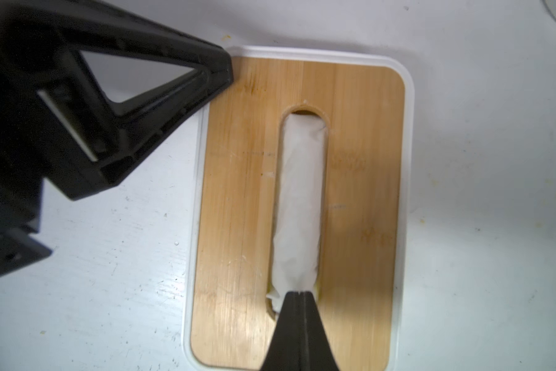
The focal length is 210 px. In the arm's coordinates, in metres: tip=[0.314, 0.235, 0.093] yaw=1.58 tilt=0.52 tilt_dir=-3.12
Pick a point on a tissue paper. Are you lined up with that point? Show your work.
Tissue paper: at (300, 192)
Spot straight below the gripper: (298, 282)
Gap right in the image ≈ 0.000 m
Gap up in the image ≈ 0.047 m
Image right, in the arm's axes = (cos(yaw), sin(yaw)) = (cos(1.58), sin(1.58)) = (-0.009, 1.000)
Image up, in the arm's axes = (-sin(yaw), cos(yaw)) = (-1.000, -0.009)
Move = gap right × image right + gap up × image up = 0.000 × (-0.009, 1.000) + 0.047 × (-1.000, -0.009) = (-0.047, 0.000) m
Target = tip + move = (0.314, 0.235) + (-0.047, 0.000) = (0.267, 0.235) m
Distance to move = √((-0.047)² + 0.000²) = 0.047 m
Lined up (within 0.02 m)? 0.047 ≥ 0.02, so no
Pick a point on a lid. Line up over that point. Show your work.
Lid: at (359, 192)
Spot straight below the gripper: (298, 282)
Gap right in the image ≈ 0.035 m
Gap up in the image ≈ 0.048 m
Image right, in the arm's axes = (cos(yaw), sin(yaw)) = (cos(1.58), sin(1.58)) = (-0.009, 1.000)
Image up, in the arm's axes = (-sin(yaw), cos(yaw)) = (-1.000, -0.009)
Move = gap right × image right + gap up × image up = 0.035 × (-0.009, 1.000) + 0.048 × (-1.000, -0.009) = (-0.048, 0.035) m
Target = tip + move = (0.314, 0.235) + (-0.048, 0.035) = (0.266, 0.270) m
Distance to move = √((-0.048)² + 0.035²) = 0.059 m
Lined up before the move (within 0.02 m)? 0.059 ≥ 0.02, so no
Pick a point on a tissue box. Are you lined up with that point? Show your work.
Tissue box: at (408, 128)
Spot straight below the gripper: (298, 282)
Gap right in the image ≈ 0.064 m
Gap up in the image ≈ 0.082 m
Image right, in the arm's axes = (cos(yaw), sin(yaw)) = (cos(1.58), sin(1.58)) = (-0.009, 1.000)
Image up, in the arm's axes = (-sin(yaw), cos(yaw)) = (-1.000, -0.009)
Move = gap right × image right + gap up × image up = 0.064 × (-0.009, 1.000) + 0.082 × (-1.000, -0.009) = (-0.083, 0.063) m
Target = tip + move = (0.314, 0.235) + (-0.083, 0.063) = (0.231, 0.298) m
Distance to move = √((-0.083)² + 0.063²) = 0.104 m
Lined up (within 0.02 m)? 0.104 ≥ 0.02, so no
